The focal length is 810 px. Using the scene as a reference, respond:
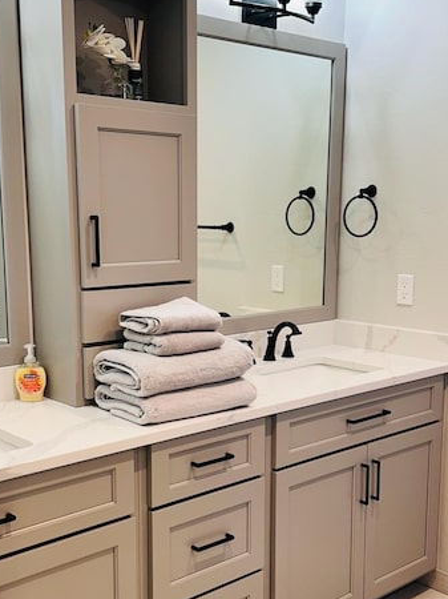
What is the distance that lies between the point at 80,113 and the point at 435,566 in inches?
81.9

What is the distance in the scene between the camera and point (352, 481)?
2.61 metres

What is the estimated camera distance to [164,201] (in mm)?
2406

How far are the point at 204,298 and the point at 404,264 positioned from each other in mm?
826

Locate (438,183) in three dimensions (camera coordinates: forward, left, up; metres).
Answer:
(2.95, -0.77, 0.41)

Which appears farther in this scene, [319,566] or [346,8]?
[346,8]

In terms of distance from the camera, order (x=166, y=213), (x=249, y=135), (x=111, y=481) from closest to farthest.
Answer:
1. (x=111, y=481)
2. (x=166, y=213)
3. (x=249, y=135)

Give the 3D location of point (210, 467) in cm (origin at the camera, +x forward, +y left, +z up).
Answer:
(216, 4, -46)

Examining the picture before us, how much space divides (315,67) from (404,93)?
35 cm

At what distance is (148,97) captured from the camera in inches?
102

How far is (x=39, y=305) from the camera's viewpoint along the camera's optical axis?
2.34 meters

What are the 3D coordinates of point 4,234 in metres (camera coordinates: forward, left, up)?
(2.30, 0.62, 0.18)

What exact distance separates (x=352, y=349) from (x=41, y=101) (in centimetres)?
157

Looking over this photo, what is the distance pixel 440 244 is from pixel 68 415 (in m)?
1.53

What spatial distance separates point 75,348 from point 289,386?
73 centimetres

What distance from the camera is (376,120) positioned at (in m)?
3.13

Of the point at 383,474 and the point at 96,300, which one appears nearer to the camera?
the point at 96,300

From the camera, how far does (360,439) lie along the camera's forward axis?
2624 millimetres

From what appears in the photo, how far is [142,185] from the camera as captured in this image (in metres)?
2.35

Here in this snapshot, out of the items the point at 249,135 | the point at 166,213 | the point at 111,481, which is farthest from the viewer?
the point at 249,135

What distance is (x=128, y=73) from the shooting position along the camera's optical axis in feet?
8.05

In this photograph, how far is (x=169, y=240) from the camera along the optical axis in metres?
2.43

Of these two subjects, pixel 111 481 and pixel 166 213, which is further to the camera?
pixel 166 213
